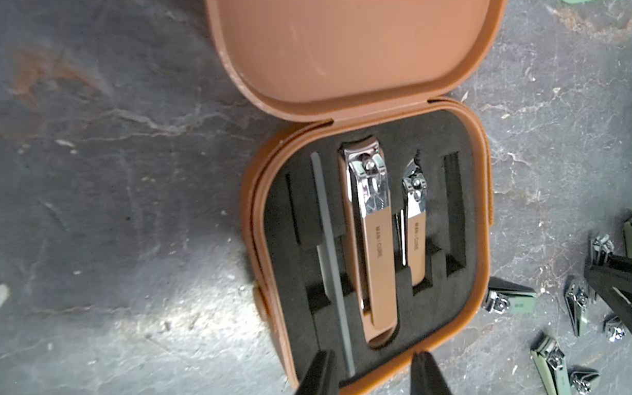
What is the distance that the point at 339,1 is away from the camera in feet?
0.323

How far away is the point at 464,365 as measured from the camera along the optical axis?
0.201m

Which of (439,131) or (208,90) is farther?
(439,131)

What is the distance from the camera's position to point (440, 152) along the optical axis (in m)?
0.144

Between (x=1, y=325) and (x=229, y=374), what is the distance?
0.069 metres

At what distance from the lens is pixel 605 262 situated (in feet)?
0.785

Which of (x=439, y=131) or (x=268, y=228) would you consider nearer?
(x=268, y=228)

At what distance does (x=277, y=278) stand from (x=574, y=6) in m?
0.217

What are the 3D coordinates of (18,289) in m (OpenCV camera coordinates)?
(-0.081, 0.023, 0.112)

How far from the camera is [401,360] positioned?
157mm

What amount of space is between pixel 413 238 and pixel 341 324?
4.5 cm

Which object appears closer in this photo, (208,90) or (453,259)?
(208,90)

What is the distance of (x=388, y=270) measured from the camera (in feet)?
0.475

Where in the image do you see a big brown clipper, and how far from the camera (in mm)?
[372, 225], 133 mm

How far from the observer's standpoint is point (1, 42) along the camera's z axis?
3.87 inches

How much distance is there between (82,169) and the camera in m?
0.111

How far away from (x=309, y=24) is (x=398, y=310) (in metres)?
0.116

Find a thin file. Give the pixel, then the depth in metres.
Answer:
[331, 252], 0.133 metres

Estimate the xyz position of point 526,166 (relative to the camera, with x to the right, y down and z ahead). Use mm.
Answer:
(125, -17, 187)
